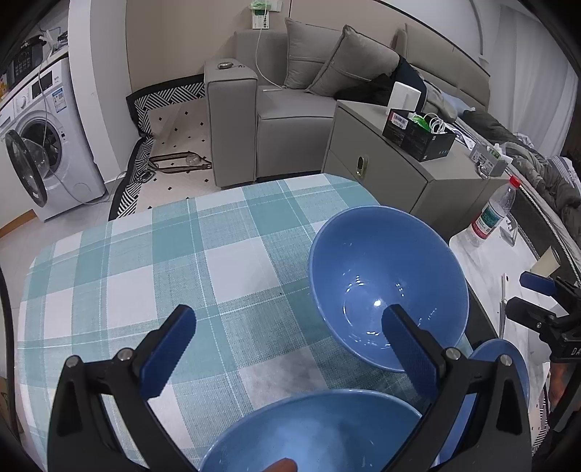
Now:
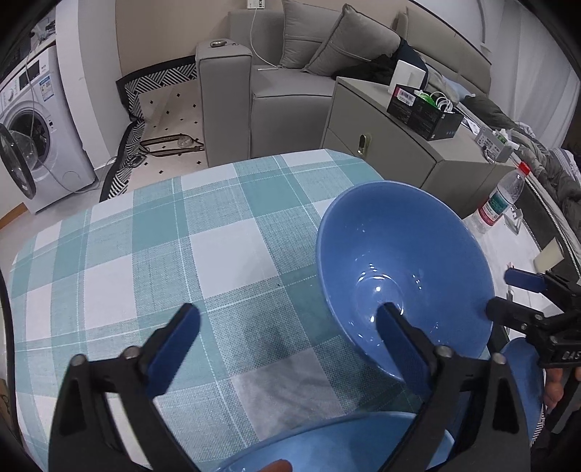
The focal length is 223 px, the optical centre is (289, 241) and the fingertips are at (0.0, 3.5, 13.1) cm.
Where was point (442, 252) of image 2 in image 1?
[422, 265]
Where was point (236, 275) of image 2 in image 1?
[244, 285]
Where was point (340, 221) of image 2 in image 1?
[331, 240]
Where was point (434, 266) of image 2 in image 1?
[415, 279]
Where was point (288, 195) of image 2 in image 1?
[289, 216]
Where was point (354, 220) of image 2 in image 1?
[344, 239]
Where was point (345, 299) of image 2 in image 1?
[335, 306]
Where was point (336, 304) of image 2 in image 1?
[327, 310]
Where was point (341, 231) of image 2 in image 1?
[332, 248]
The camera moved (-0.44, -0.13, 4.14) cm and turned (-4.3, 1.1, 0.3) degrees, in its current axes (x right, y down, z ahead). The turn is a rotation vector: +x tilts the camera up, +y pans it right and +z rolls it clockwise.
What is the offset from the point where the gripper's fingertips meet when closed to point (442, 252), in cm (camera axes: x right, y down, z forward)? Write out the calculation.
Match in image 1: (422, 265)
Lens distortion: too large to triangulate
Depth ≈ 18.3 cm
Right of the camera ≈ 15.2 cm
Down from the camera ≈ 1.1 cm
Offset = (right, down, depth) − fingertips = (15.2, 1.1, 18.3) − (0.0, 3.5, 13.1) = (15.2, -2.4, 5.2) cm
Between the fingers? no
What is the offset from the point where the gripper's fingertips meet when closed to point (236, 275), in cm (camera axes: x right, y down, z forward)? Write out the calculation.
Match in image 1: (244, 285)
Lens distortion: small
With the camera's turn undone = (244, 285) rotated by (4.3, -1.1, -0.3) degrees = (240, 268)
Shift in y = 268 − 275 = -7 px, too small to triangulate
Depth ≈ 21.0 cm
Right of the camera = (x − centre x) × depth / focal length = (236 − 289) × 21.0 / 223 = -5.0 cm
Down from the camera = (y − centre y) × depth / focal length = (275 − 241) × 21.0 / 223 = 3.2 cm
Offset = (right, down, depth) − fingertips = (-5.0, 3.2, 21.0) − (0.0, 3.5, 13.1) = (-5.0, -0.3, 7.9) cm
Between the fingers? no
